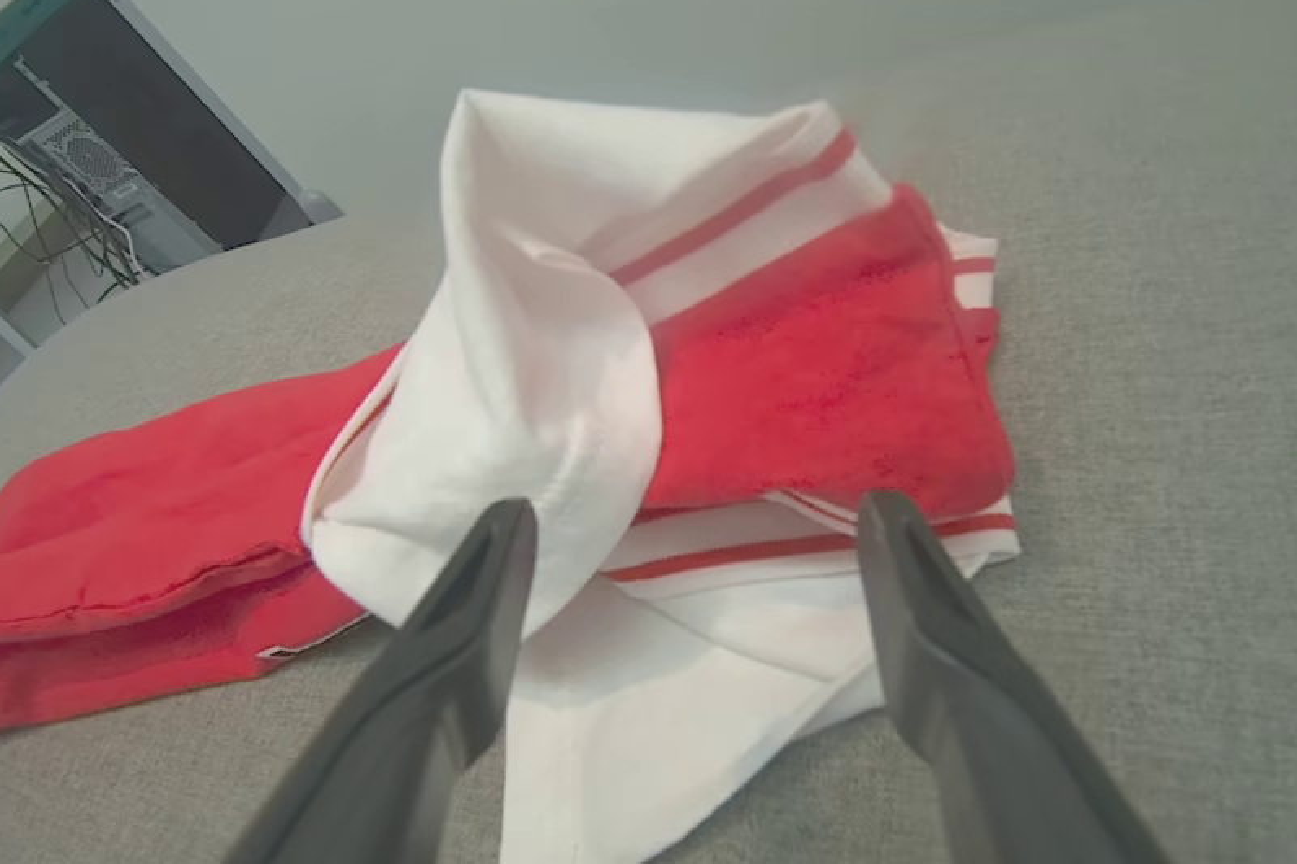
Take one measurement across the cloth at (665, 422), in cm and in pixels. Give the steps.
Actual size: about 12.5 cm
Edge pixels: (485, 94), (829, 722)
Size in pixels = sqrt((829 - 485)^2 + (722 - 94)^2) = 716 px
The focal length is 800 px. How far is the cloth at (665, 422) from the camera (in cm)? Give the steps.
Distance from the camera = focal length * actual size / size in pixels = 800 * 12.5 / 716 = 14.0 cm
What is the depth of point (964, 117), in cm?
25.8
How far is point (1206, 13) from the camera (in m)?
0.243
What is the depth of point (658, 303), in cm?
13.9
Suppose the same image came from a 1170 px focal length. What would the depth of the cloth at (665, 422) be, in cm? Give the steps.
Distance from the camera = focal length * actual size / size in pixels = 1170 * 12.5 / 716 = 20.4 cm
